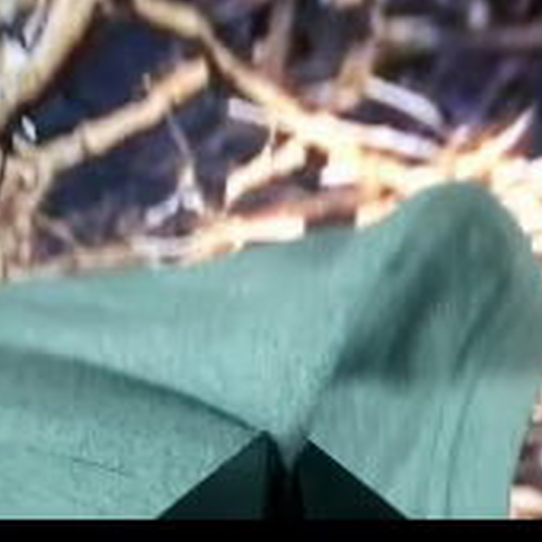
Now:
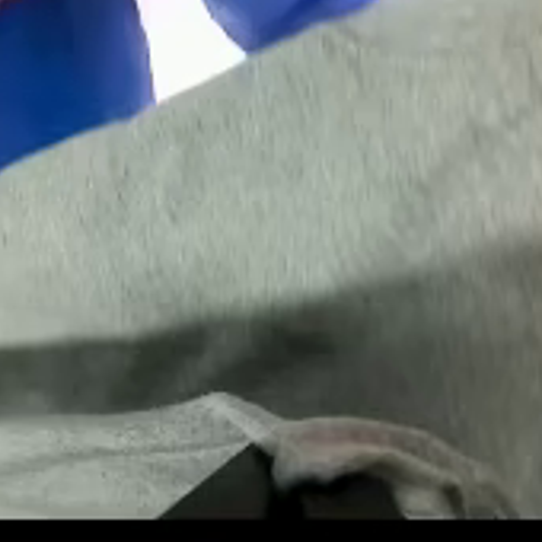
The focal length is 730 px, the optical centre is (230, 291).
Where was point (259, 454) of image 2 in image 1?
on the gripper
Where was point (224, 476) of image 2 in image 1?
on the gripper
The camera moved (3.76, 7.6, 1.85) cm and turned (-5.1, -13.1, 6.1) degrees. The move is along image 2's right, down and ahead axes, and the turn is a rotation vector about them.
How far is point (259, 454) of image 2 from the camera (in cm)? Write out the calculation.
In image 1: it moves with the camera, so can't triangulate
Depth by eye ~ 14.4 cm
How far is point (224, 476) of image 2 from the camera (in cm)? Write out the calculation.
In image 1: it moves with the camera, so can't triangulate
Depth by eye ~ 13.1 cm
